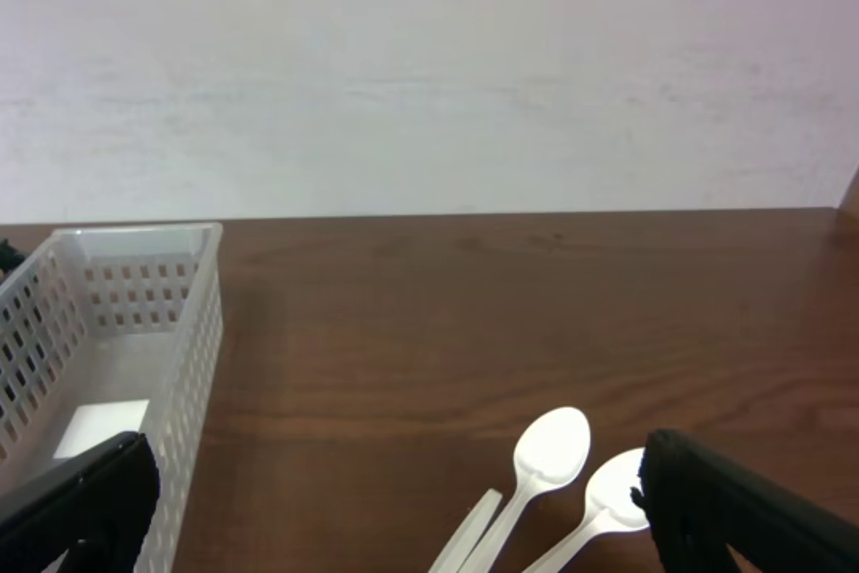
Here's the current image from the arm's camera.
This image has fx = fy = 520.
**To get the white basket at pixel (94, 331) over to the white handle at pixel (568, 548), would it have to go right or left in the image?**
Right

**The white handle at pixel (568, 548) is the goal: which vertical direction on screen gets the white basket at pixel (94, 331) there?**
Down

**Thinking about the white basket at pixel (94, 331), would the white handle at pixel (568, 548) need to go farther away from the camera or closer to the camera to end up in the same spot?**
Farther

